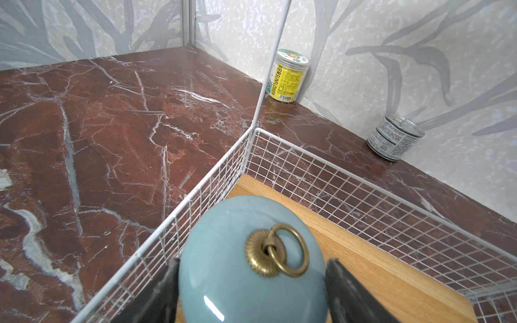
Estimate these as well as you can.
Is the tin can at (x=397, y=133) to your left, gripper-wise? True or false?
False.

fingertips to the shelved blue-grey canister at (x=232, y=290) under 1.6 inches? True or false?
True.

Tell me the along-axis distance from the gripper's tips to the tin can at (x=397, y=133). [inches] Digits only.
10.8

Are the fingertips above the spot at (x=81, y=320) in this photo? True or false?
True.

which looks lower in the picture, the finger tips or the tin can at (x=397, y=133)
The finger tips.

